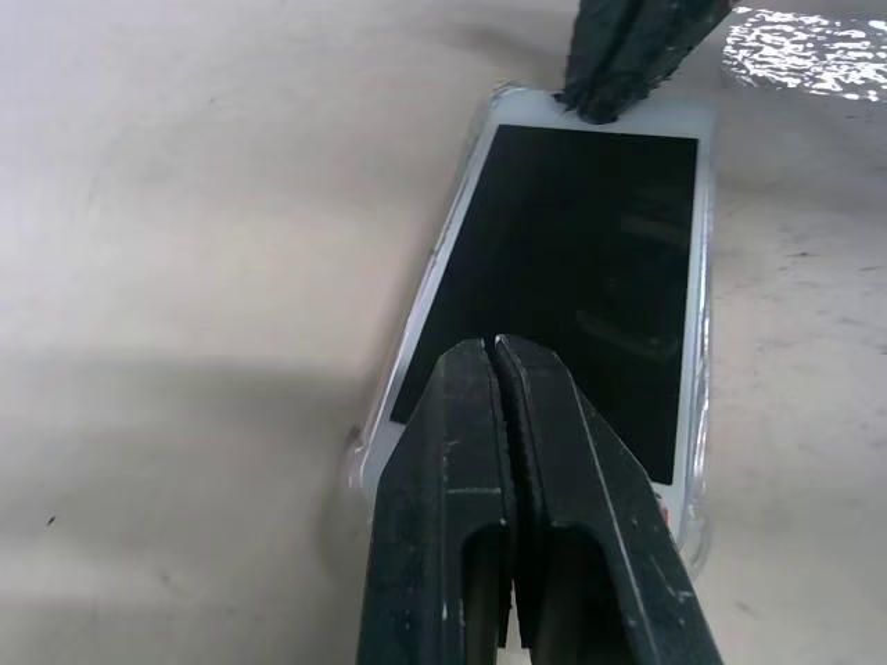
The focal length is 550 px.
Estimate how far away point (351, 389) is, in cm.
11.5
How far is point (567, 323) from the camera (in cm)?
11.9
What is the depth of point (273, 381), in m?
0.116
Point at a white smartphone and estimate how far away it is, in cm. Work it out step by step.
Location: (571, 248)
Edges: (420, 287), (707, 325)
Span in the image = sqrt((707 - 420)^2 + (325 - 287)^2) = 290 px
Actual span: about 6.4 cm
Distance from the camera = focal length * actual span / span in the image = 550 * 6.4 / 290 = 12.1 cm
